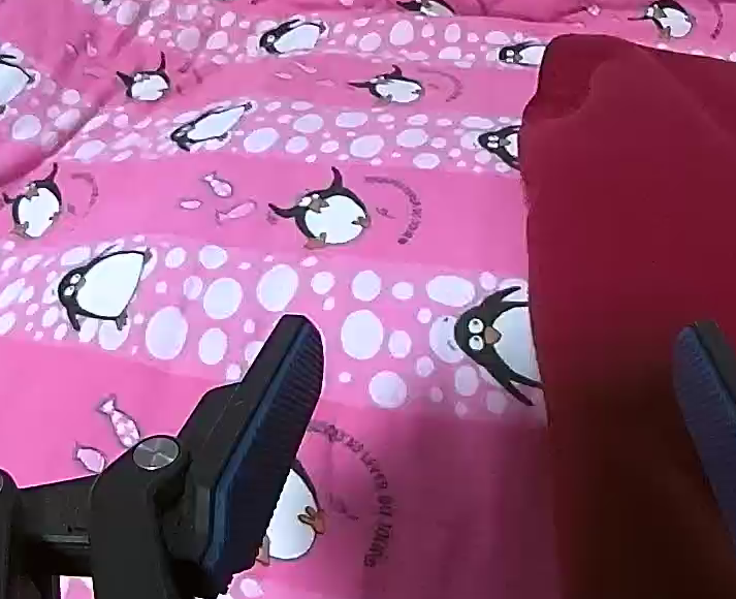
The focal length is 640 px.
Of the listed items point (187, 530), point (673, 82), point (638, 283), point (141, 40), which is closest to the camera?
point (187, 530)

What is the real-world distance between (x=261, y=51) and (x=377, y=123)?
165 millimetres

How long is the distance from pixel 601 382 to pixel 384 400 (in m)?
0.086

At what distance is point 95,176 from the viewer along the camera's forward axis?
0.359 meters

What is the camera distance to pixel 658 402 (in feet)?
0.514

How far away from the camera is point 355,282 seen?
266 mm

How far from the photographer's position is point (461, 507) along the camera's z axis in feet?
0.664

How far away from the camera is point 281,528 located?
0.676ft

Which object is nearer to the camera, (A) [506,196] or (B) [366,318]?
(B) [366,318]

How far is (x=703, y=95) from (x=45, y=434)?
11.65 inches

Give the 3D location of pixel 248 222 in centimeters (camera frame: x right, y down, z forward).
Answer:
(-5.8, -3.5, 30.3)

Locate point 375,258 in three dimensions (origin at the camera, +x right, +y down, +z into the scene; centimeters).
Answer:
(0.3, -1.8, 27.5)

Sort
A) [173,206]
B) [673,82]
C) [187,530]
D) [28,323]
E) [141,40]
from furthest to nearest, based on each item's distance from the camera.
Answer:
[141,40] > [173,206] > [28,323] > [673,82] > [187,530]

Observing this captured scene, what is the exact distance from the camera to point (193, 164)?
0.338m

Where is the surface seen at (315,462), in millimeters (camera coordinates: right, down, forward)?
(-20, 57, 219)

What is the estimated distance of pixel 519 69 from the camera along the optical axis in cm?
40.8

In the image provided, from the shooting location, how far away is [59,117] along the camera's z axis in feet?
1.276

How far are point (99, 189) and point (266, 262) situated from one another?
139 millimetres

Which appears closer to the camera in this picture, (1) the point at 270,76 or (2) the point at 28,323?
(2) the point at 28,323

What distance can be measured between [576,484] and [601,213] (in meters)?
0.093

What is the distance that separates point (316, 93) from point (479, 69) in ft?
0.378

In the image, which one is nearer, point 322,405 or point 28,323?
point 322,405

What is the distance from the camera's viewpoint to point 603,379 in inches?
6.60
